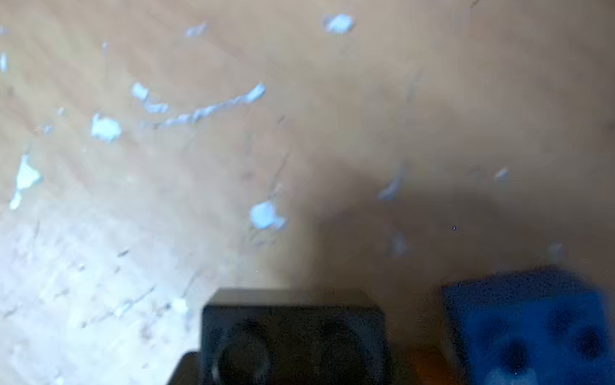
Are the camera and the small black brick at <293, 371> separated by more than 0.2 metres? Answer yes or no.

No.

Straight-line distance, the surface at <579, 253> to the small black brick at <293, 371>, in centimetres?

Best guess: 9.2 centimetres.

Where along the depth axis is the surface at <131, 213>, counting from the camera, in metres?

Approximately 0.134 metres.

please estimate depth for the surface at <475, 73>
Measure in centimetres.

Depth: 13.1 centimetres.

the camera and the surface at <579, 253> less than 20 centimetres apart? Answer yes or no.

Yes.

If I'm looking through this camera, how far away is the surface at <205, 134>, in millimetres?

It's roughly 131 millimetres from the lens.

